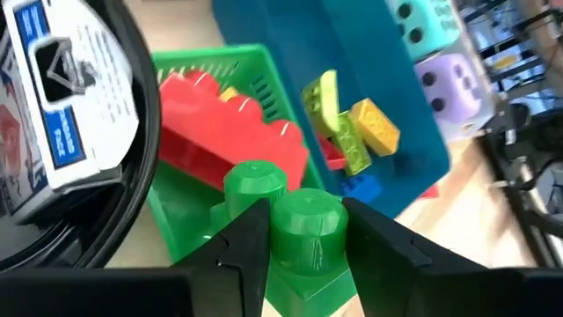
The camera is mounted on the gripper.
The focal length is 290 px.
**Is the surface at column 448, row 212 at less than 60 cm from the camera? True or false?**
true

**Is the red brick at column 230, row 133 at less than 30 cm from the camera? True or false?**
true

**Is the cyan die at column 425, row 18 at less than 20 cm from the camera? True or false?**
false

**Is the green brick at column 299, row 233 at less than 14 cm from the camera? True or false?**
true

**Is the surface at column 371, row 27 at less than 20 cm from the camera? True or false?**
false

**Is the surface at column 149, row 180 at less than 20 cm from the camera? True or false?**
true

